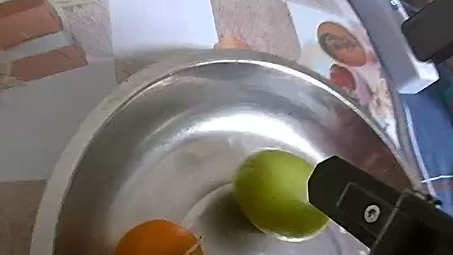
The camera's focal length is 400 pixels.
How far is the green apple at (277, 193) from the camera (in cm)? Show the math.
True size: about 4.2 cm
Edge pixels: (265, 149), (290, 240)
Size in pixels = sqrt((290 - 265)^2 + (240 - 149)^2) = 94 px
Distance = focal length * true size / size in pixels = 400 * 4.2 / 94 = 17.9 cm
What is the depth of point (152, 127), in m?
0.18
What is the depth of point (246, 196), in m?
0.18
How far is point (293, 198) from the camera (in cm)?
16.7
